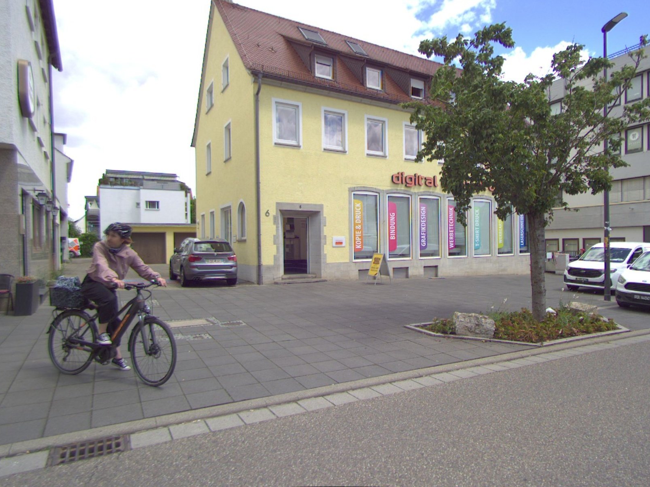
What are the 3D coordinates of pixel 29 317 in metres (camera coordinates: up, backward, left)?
(-1.26, -7.20, 5.18)

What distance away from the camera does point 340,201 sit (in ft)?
53.3

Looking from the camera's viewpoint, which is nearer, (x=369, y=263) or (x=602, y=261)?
(x=602, y=261)

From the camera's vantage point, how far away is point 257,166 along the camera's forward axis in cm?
1455

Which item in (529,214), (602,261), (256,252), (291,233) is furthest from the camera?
(291,233)

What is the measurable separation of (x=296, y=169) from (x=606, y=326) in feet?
36.1

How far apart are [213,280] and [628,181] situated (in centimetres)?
3049

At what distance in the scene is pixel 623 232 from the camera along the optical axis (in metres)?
25.6

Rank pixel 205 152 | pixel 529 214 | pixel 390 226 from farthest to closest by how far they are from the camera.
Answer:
pixel 205 152
pixel 390 226
pixel 529 214

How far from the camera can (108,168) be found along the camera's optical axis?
1896 inches

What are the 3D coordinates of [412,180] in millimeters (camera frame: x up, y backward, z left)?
(2747, -18012, -3950)

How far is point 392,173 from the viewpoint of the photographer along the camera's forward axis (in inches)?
684

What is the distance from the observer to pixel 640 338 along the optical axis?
6689mm

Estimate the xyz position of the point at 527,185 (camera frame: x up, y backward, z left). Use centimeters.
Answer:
(95, -665, -342)

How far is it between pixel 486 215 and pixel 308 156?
34.2 feet

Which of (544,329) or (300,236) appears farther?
(300,236)

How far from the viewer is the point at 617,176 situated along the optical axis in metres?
29.2

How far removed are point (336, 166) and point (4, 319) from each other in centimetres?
1165

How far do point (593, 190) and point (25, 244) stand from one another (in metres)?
12.6

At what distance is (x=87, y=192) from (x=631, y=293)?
5452 centimetres

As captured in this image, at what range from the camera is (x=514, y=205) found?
24.4ft

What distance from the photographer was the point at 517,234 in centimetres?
2167

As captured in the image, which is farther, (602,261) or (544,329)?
(602,261)
